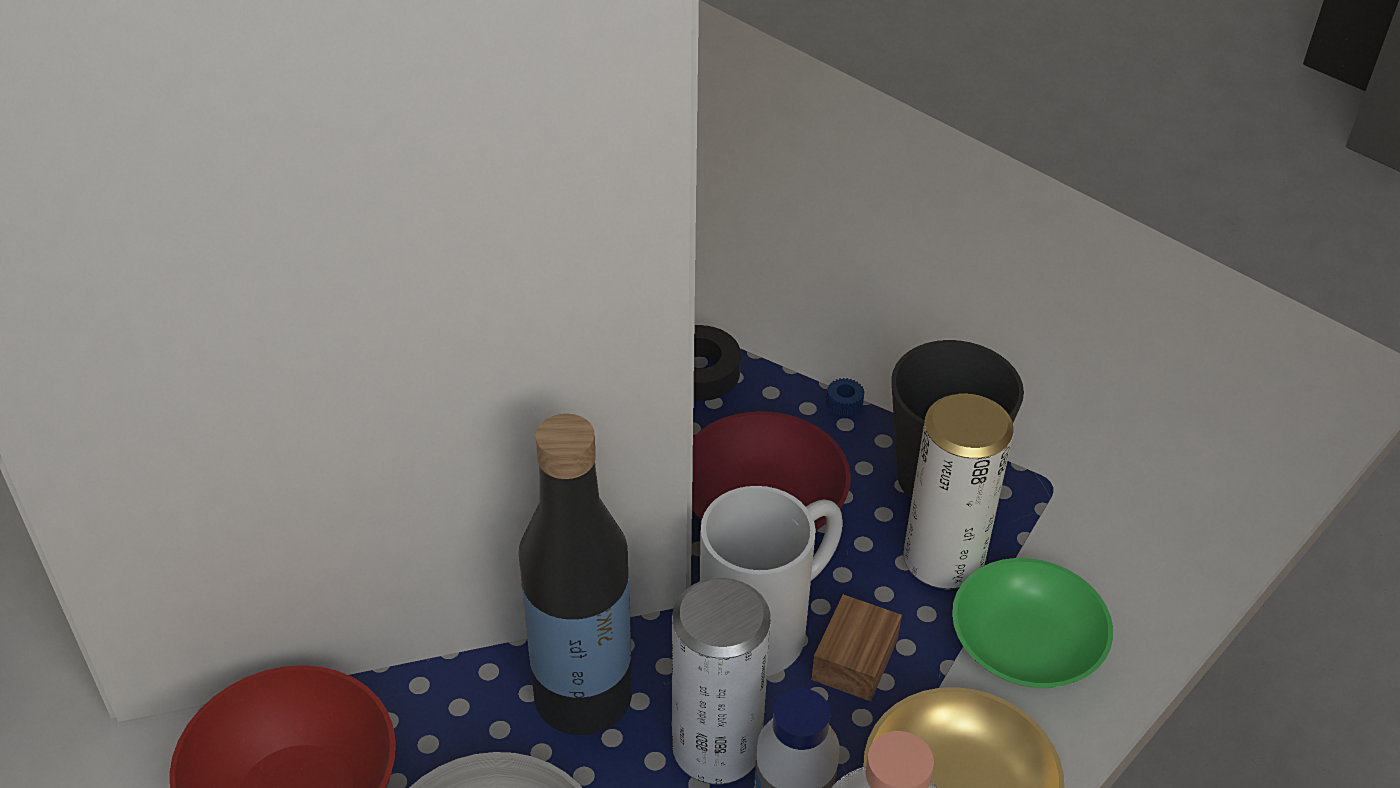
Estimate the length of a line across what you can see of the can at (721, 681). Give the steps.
Physical size ≈ 5.1 cm
Edges: (672, 681), (766, 681)
Apparent size = 766 - 672 = 94 px
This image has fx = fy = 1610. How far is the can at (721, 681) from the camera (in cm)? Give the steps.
Depth = focal length · physical size / apparent size = 1610 · 5.1 / 94 = 87.4 cm
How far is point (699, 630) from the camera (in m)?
0.855
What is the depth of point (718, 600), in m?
0.869
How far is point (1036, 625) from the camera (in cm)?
102.0
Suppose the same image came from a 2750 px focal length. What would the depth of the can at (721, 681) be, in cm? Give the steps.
Depth = focal length · physical size / apparent size = 2750 · 5.1 / 94 = 149.2 cm
